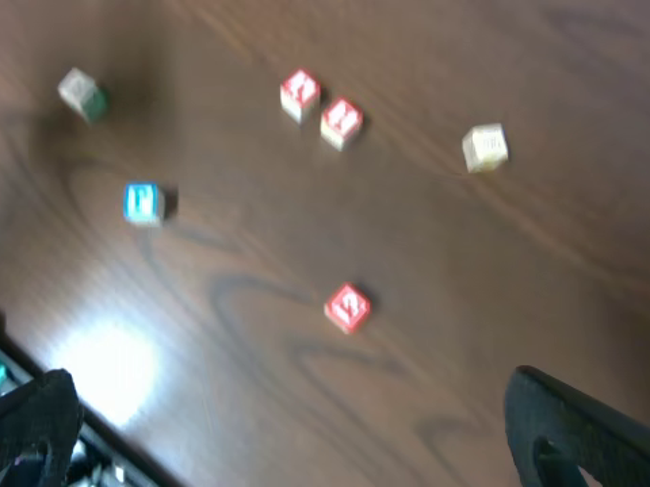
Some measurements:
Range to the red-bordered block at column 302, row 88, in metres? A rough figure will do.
Depth: 0.44 m.
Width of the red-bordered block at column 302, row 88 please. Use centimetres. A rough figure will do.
I'd estimate 4 cm.
